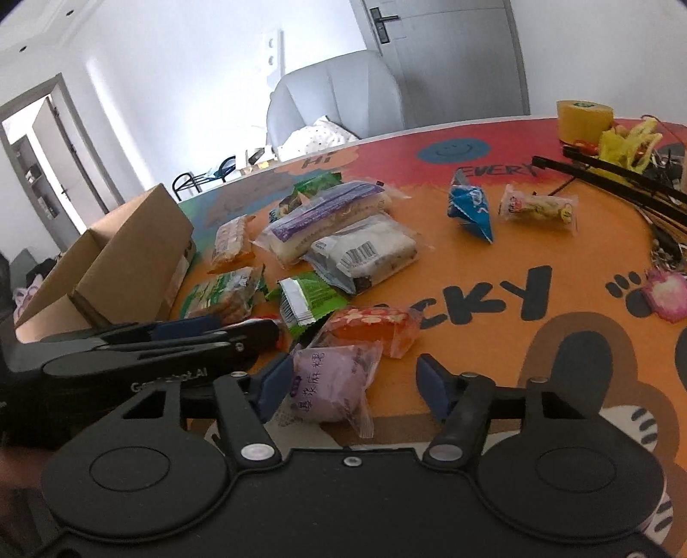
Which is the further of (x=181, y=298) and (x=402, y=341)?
(x=181, y=298)

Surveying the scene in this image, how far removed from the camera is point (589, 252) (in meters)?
0.183

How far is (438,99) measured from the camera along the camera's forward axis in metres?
1.611

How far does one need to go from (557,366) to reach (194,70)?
95.37 inches

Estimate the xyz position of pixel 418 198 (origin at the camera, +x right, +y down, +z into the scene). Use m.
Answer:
(0.064, -0.083, 0.301)

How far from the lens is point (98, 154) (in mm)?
1990

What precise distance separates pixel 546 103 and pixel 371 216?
1591 millimetres

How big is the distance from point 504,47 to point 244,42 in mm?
1549

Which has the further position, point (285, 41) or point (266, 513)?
point (285, 41)

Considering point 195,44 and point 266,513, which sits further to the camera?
point 195,44

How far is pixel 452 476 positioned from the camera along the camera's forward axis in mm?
49

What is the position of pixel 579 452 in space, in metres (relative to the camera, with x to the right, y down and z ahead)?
(0.047, 0.035, 0.047)

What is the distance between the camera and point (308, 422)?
16.1 cm

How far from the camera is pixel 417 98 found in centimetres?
163.3

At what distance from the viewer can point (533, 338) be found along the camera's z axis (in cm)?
15.6

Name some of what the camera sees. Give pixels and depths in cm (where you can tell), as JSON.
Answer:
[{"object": "pink keychain", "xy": [665, 294]}, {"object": "yellow tape roll", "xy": [585, 120], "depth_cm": 26.8}, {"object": "purple packet", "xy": [329, 384], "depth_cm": 14.8}]

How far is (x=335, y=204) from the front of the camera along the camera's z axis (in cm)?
26.5

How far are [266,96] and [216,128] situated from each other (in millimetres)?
526
